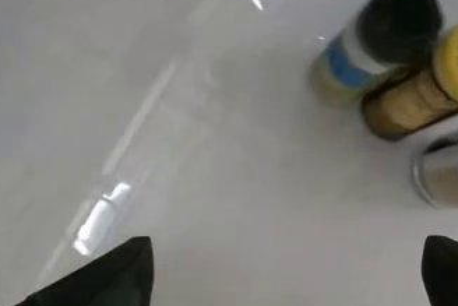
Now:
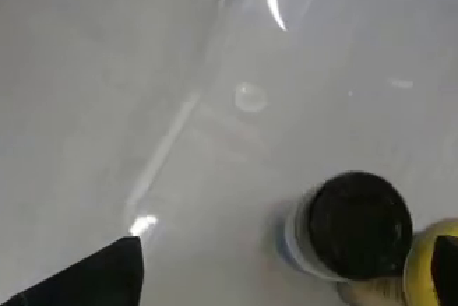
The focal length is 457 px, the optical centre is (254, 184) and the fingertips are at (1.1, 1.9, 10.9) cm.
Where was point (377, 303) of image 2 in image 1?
[409, 114]
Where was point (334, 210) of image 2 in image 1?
[386, 4]
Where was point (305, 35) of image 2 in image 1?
out of view
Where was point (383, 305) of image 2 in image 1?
[411, 110]
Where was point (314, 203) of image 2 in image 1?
[370, 4]
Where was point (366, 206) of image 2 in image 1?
[411, 2]
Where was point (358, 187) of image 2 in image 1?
out of view
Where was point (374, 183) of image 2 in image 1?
out of view
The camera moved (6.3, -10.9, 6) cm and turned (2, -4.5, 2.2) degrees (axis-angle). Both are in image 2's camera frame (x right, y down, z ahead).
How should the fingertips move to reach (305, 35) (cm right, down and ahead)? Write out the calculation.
Match in image 1: out of view, so can't triangulate
Estimated depth ≈ 31.5 cm
Right of the camera = (x − centre x) × depth / focal length = (305 − 254) × 31.5 / 457 = 3.5 cm
Down from the camera = (y − centre y) × depth / focal length = (35 − 184) × 31.5 / 457 = -10.3 cm
Offset = (right, down, depth) − fingertips = (3.5, -10.3, 31.5) − (1.1, 1.9, 10.9) = (2.4, -12.2, 20.6) cm
Between the fingers? no
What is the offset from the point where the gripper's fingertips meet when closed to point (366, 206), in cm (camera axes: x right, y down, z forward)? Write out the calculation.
Match in image 1: (411, 2)
Lens distortion: small
With the camera's turn undone = (411, 2) rotated by (-2, 4.5, -2.2) degrees = (443, 8)
Shift in y = 8 − 206 = -198 px
Pixels from centre = 8 − 184 = -176 px
Depth = (focal length × move down − pixels from centre × move ahead) / shift = (457 × (-10.9) − (-176) × 6) / (-198) = (-4981.3 − (-1056)) / (-198) = -3925.3 / (-198) = 19.8 cm
Right of the camera = (x − centre x) × depth / focal length = (366 − 254) × 19.8 / 457 = 4.9 cm
Down from the camera = (y − centre y) × depth / focal length = (206 − 184) × 19.8 / 457 = 1.0 cm
Offset = (right, down, depth) − fingertips = (4.9, 1.0, 19.8) − (1.1, 1.9, 10.9) = (3.8, -0.9, 8.9) cm
Between the fingers? no
